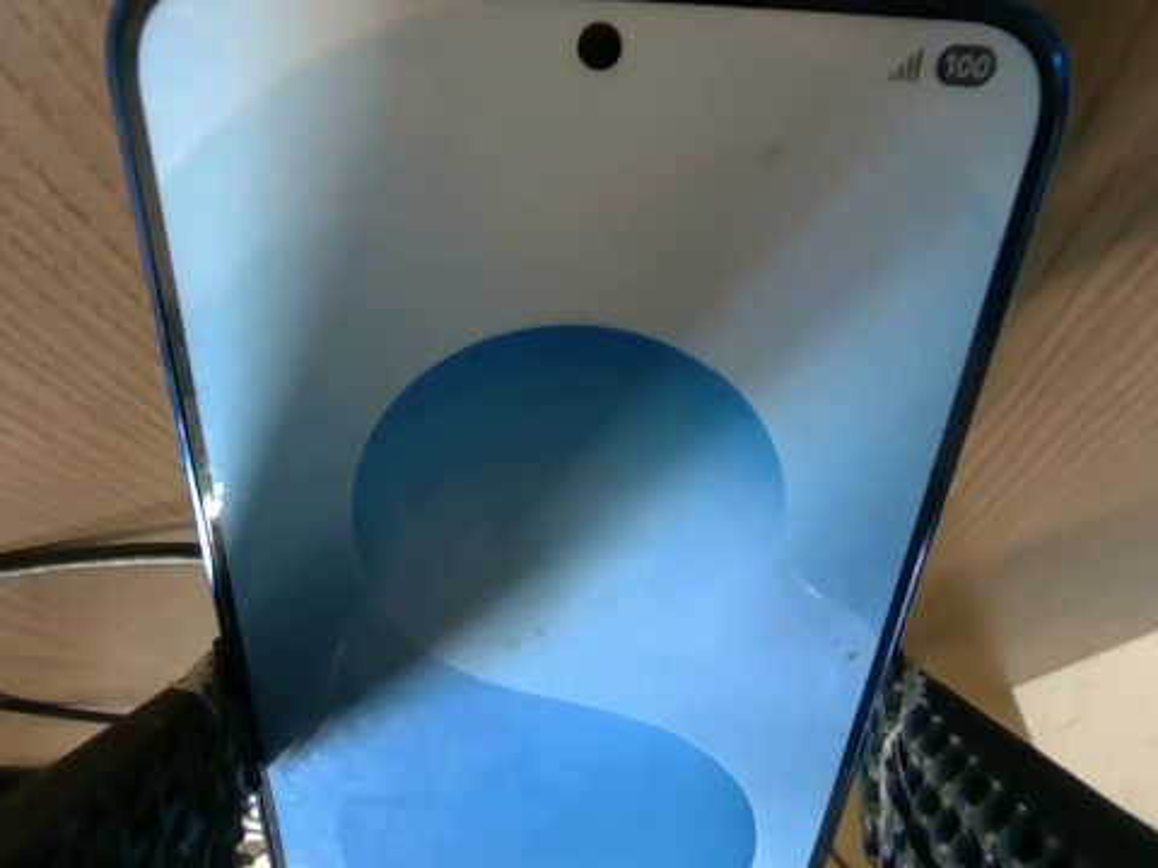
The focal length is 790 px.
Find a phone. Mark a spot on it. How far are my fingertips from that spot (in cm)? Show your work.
Where the fingertips would meet: pixel (558, 712), depth ≈ 9.5 cm
Phone: pixel (585, 249), depth ≈ 6.7 cm
Forward = object depth - fingertip depth = 6.7 - 9.5 = -2.8 cm
Right of the fingertips ≈ 0.3 cm
Down from the fingertips ≈ -5.0 cm
Total distance = √(forward² + right² + down²) = √((-2.8)² + 0.3² + (-5.0)²) = 5.7 cm
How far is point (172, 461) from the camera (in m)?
0.140
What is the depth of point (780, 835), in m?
0.099
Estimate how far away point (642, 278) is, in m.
0.068
